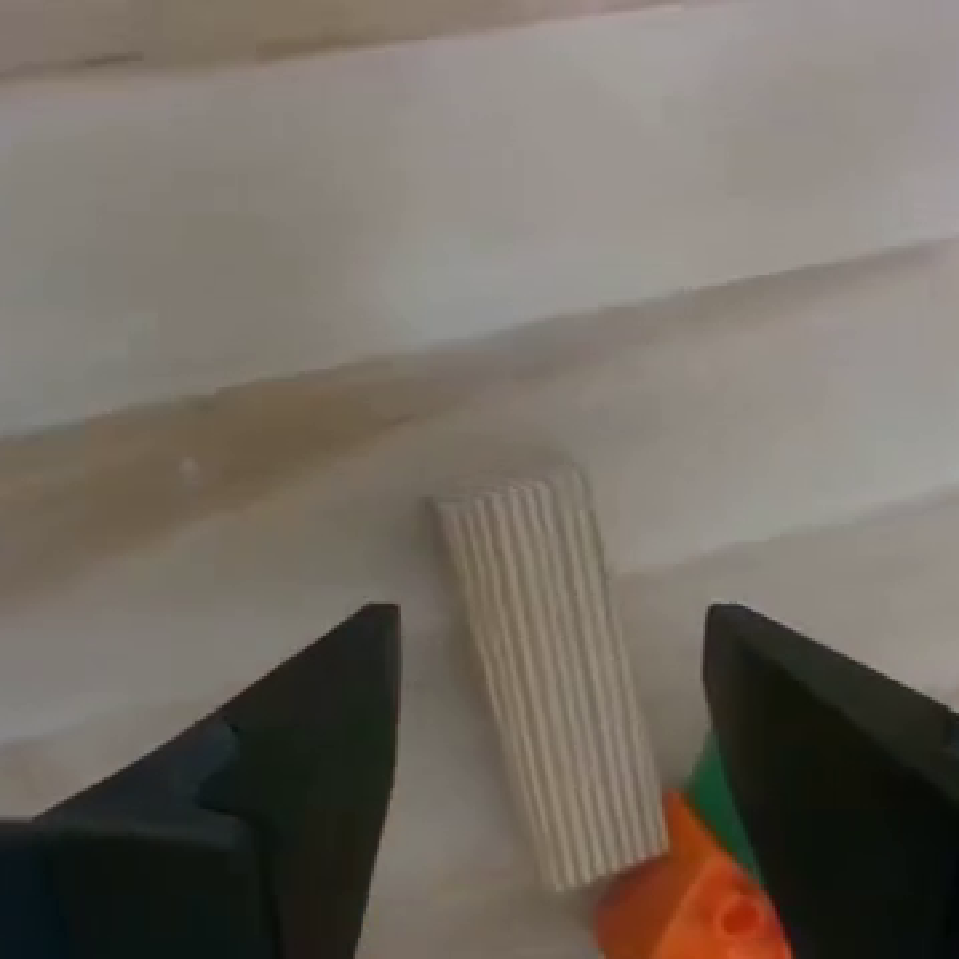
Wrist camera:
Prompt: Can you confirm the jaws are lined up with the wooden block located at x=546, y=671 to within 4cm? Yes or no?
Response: yes

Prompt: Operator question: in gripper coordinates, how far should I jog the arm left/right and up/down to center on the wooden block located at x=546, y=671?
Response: right by 1mm and down by 21mm

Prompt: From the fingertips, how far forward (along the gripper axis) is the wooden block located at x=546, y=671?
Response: 26mm

